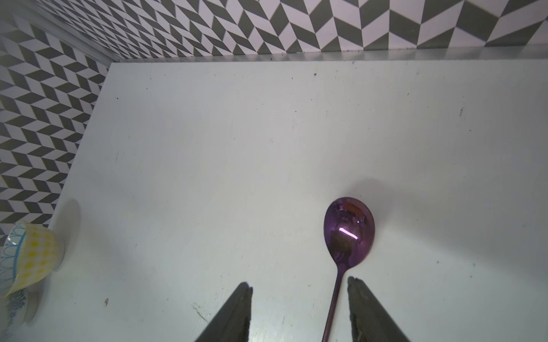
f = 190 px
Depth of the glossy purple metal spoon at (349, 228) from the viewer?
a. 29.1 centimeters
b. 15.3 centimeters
b
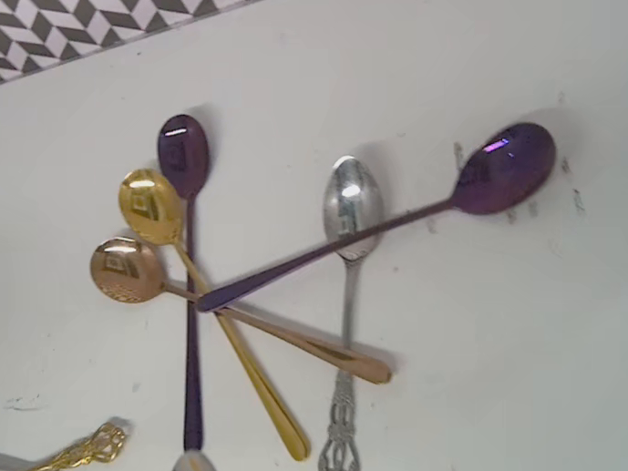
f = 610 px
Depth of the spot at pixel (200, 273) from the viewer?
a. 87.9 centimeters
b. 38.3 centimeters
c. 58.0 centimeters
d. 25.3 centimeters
b
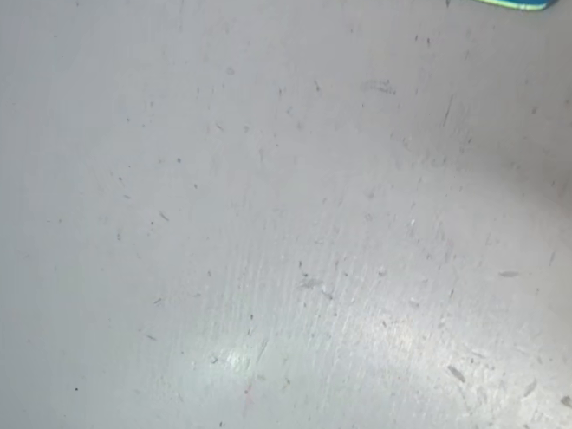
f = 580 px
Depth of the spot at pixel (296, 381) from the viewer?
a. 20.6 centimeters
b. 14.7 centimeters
a
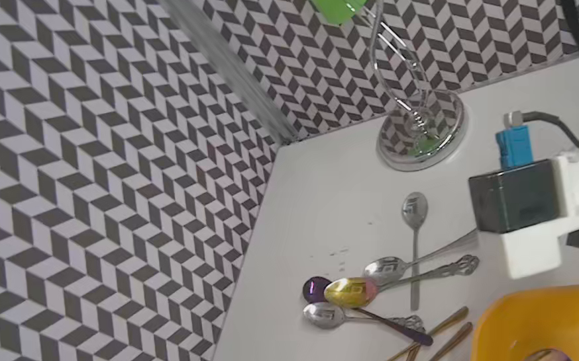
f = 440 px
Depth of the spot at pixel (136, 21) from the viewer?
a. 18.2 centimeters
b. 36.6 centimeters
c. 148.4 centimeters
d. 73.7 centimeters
d
